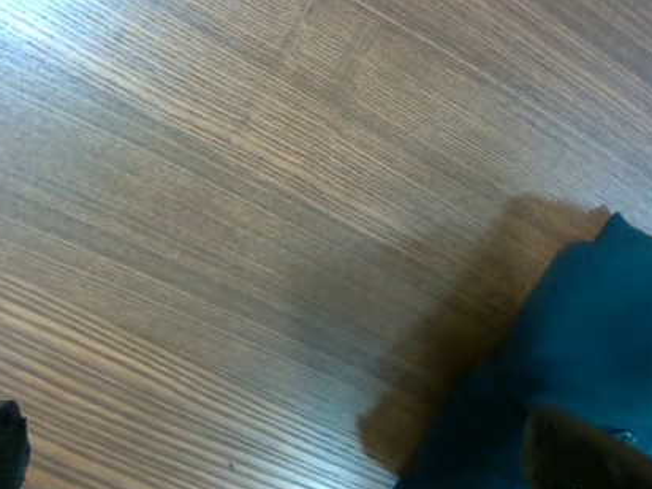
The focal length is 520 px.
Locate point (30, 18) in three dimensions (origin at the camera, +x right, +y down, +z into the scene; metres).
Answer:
(-0.148, -0.113, 0.243)

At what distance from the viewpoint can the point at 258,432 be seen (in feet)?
1.088

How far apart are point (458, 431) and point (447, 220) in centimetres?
12.6

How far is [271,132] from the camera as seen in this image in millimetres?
280

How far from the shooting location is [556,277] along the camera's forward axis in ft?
1.030

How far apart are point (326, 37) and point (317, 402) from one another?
221 millimetres

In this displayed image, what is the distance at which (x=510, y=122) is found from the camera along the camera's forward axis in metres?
0.303

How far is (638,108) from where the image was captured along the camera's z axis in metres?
0.314

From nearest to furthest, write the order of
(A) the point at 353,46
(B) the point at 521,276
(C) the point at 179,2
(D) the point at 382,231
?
(C) the point at 179,2 < (A) the point at 353,46 < (D) the point at 382,231 < (B) the point at 521,276

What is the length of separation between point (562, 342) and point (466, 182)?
10.5 cm

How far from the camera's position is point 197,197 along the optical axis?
11.12 inches

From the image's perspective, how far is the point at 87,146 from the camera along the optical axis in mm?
264

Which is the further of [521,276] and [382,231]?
[521,276]

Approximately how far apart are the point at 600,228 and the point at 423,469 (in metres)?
0.184

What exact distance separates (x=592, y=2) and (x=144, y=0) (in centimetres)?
24.0

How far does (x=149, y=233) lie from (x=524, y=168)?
0.221 metres

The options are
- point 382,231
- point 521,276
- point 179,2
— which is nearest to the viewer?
point 179,2

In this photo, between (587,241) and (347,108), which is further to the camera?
(587,241)

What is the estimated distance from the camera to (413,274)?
319mm

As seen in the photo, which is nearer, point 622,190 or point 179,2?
point 179,2

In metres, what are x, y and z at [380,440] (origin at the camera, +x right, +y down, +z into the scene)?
(0.036, 0.132, 0.350)

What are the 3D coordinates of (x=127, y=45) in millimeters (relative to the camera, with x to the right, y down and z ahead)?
(-102, -102, 255)

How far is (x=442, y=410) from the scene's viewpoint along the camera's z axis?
0.328 meters
